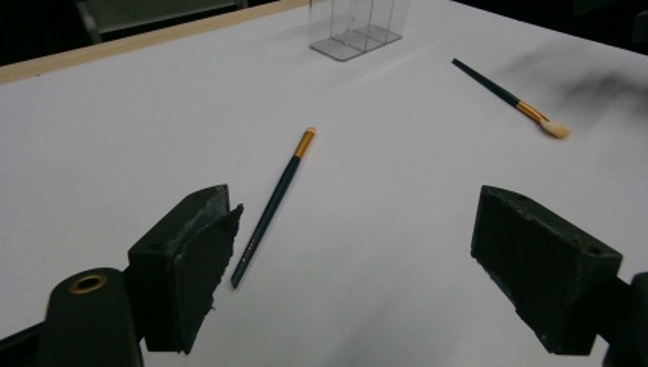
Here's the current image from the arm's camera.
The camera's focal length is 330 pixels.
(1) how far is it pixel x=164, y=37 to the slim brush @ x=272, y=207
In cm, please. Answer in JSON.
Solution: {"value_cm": 37.4}
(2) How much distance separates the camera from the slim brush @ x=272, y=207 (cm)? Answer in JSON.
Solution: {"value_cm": 22.0}
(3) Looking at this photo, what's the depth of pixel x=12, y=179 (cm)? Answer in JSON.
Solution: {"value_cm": 22.9}
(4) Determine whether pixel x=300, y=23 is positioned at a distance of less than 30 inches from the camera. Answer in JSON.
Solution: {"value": true}
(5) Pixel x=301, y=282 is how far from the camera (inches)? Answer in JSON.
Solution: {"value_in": 7.4}
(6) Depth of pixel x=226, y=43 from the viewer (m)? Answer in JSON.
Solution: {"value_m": 0.403}
